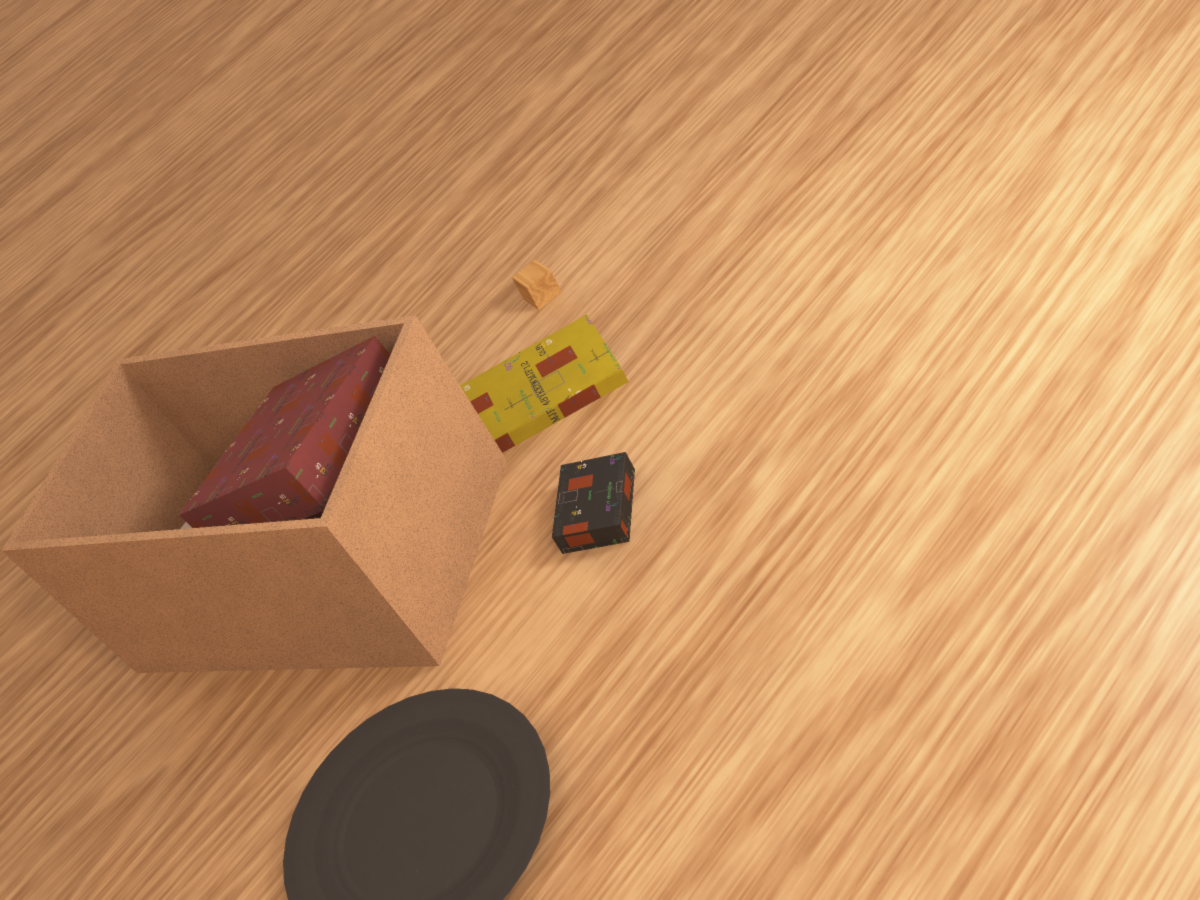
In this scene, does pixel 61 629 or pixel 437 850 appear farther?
pixel 61 629

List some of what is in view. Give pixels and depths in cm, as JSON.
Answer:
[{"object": "book", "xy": [544, 383], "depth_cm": 147.1}, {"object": "box", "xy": [292, 444], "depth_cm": 120.0}]

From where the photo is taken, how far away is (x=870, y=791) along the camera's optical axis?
3.376 ft

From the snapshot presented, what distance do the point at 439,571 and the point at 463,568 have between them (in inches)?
1.83

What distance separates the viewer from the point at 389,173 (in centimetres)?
196.1

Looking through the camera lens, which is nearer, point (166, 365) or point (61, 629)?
point (166, 365)

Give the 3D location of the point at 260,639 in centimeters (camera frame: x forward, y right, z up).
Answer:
(131.4, -33.6, -18.7)

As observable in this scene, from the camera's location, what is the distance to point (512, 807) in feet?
3.70

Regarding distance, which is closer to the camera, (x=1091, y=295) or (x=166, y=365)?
(x=1091, y=295)

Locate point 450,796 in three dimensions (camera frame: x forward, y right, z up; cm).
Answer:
(116.7, -13.1, -30.4)

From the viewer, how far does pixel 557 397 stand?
1447 millimetres

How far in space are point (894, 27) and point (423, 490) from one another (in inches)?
36.29

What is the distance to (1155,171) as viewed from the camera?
1.37m

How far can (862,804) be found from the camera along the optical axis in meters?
1.02

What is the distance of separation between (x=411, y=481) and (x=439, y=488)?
51 millimetres

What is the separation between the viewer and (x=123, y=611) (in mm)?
1329

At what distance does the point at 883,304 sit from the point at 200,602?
29.58 inches

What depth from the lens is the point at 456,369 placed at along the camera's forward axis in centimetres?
158.3
